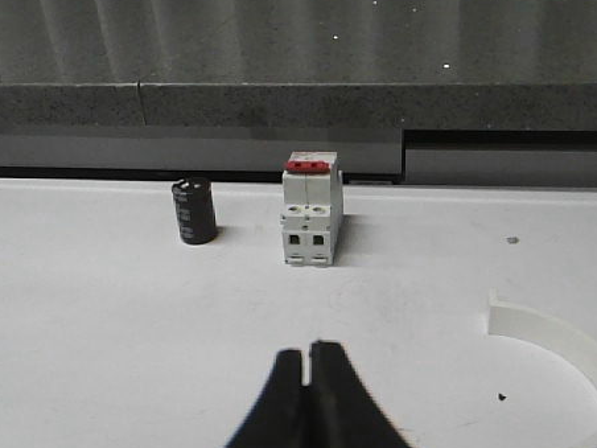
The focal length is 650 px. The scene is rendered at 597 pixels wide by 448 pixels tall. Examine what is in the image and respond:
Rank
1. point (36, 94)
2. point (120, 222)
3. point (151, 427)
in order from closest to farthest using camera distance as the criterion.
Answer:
point (151, 427) → point (120, 222) → point (36, 94)

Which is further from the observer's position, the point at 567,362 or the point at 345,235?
the point at 345,235

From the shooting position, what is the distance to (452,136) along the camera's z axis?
1.878ft

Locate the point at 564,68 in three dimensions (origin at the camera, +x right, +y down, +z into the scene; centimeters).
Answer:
(21.8, -12.8, 53.4)

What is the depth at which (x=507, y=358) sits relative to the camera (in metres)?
0.376

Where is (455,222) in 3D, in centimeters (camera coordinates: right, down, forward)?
(12.4, -0.1, 51.5)

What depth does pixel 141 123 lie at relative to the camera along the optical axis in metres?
0.577

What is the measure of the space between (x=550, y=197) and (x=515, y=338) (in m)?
0.193

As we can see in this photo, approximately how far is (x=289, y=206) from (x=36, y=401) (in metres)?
0.202

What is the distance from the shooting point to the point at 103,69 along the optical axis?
0.613 metres

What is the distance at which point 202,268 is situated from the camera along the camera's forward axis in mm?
478

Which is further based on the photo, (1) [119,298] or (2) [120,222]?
(2) [120,222]

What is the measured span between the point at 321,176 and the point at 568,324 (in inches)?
7.26

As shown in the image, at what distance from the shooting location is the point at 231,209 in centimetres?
55.9

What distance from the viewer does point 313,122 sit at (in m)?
0.551

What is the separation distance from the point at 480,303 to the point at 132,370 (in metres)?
0.222

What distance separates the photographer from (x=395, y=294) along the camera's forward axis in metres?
0.437

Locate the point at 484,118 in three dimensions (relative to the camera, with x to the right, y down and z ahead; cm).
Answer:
(14.9, -8.5, 52.2)

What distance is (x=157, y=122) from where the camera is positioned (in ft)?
1.876

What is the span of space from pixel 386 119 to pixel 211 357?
0.254 meters

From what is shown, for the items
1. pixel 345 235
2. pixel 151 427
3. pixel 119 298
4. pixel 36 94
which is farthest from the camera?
pixel 36 94

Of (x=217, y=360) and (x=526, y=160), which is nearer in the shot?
(x=217, y=360)

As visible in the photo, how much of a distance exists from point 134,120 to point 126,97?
22mm
